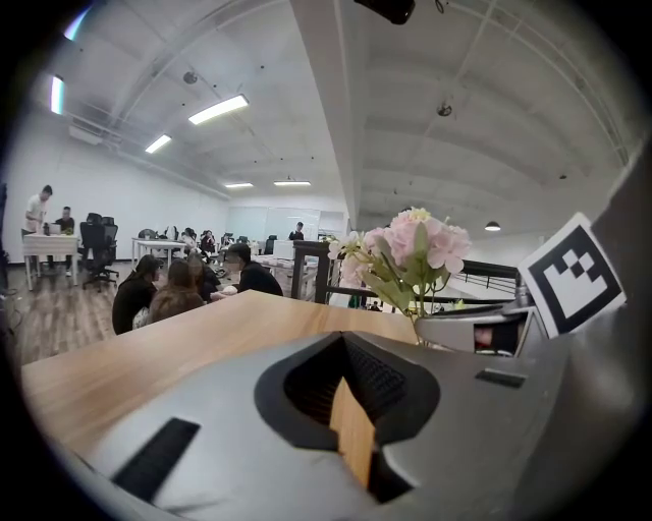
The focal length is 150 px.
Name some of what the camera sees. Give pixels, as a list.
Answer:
- pink flowers (408, 250)

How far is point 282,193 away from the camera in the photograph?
15.298ft

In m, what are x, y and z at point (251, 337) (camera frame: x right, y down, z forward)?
(-0.188, 0.182, 0.304)

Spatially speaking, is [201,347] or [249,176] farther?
[249,176]

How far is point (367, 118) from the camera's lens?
2191 millimetres

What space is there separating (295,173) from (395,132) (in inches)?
128.07

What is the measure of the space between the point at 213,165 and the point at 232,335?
597.7cm

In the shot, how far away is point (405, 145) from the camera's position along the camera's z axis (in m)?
2.689

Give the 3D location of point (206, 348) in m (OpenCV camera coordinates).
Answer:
(-0.248, 0.177, 0.223)

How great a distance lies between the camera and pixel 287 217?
460.9 cm

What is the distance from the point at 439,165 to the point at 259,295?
14.919ft

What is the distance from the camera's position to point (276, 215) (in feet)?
15.150

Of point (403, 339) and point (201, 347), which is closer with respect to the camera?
point (201, 347)

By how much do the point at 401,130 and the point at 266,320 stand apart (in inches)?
141.17

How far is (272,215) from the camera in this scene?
4622mm

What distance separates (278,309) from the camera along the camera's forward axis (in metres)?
0.491

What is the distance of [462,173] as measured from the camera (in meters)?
3.020

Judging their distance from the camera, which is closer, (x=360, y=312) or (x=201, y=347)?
(x=201, y=347)
